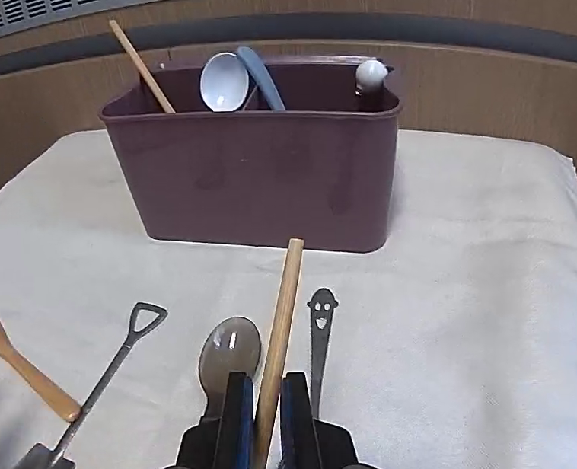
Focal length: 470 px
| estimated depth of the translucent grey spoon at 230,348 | 24.9 centimetres |
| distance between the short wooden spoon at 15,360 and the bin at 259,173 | 20.1 centimetres |
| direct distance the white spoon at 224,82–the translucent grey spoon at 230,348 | 18.3 centimetres |
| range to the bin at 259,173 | 28.5 centimetres |
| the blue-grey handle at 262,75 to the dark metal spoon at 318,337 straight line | 17.6 centimetres |
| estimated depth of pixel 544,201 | 32.6 centimetres |
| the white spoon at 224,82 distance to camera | 31.7 centimetres |
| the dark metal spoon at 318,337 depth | 26.3 centimetres |
